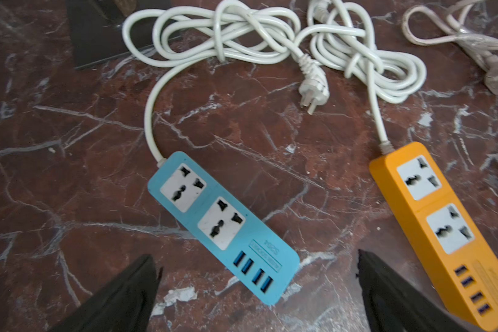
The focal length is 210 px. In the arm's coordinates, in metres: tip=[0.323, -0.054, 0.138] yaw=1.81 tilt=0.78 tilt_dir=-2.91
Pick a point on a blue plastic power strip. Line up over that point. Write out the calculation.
Blue plastic power strip: pixel (258, 257)
Spot straight below the gripper: (255, 241)
Error right in the picture ≈ 0.003 m
Error up in the picture ≈ -0.013 m
Picture right, in the arm's axes = (cos(yaw), sin(yaw)) = (cos(1.81), sin(1.81)) = (-0.237, 0.972)
Picture up, in the arm's axes = (-sin(yaw), cos(yaw)) = (-0.972, -0.237)
Move = error right * picture right + error up * picture up = 0.003 * (-0.237, 0.972) + (-0.013) * (-0.972, -0.237) = (0.012, 0.006) m
New position = tip + move = (0.323, -0.054) + (0.012, 0.006) = (0.335, -0.048) m
Length of the move = sqrt(0.012^2 + 0.006^2) = 0.013 m
Lined up already (within 0.02 m)? 0.013 < 0.02, so yes
